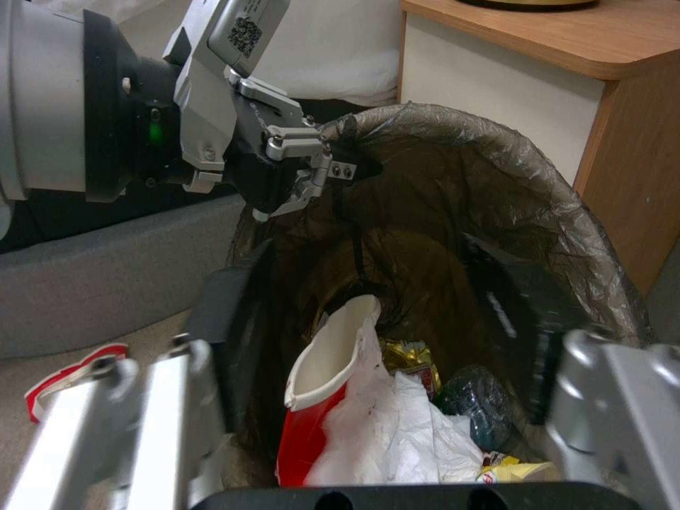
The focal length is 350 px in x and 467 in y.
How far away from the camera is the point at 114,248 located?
2.007ft

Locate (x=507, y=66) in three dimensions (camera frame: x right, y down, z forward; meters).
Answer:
(0.215, -0.183, 0.443)

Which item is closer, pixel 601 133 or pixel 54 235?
pixel 601 133

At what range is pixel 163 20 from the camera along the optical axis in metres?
0.525

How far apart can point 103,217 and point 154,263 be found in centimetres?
11.4

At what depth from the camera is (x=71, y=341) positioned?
0.642 metres

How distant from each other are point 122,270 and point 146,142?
1.708 ft

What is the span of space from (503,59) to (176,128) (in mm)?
417

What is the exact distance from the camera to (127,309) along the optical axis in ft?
2.135

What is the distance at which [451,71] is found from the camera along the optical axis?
1.707ft

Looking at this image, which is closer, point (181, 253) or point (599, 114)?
point (599, 114)

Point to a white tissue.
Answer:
(397, 425)

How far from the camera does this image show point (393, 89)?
2.084 ft

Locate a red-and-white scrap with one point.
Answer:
(67, 376)

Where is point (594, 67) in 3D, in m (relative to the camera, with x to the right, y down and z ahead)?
(0.265, -0.148, 0.357)

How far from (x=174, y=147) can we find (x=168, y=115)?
1.4 centimetres

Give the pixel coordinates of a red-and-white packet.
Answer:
[319,383]

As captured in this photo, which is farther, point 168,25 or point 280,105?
point 168,25

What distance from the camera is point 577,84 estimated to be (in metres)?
0.381

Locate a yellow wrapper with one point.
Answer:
(407, 354)

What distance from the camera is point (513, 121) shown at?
0.454 metres
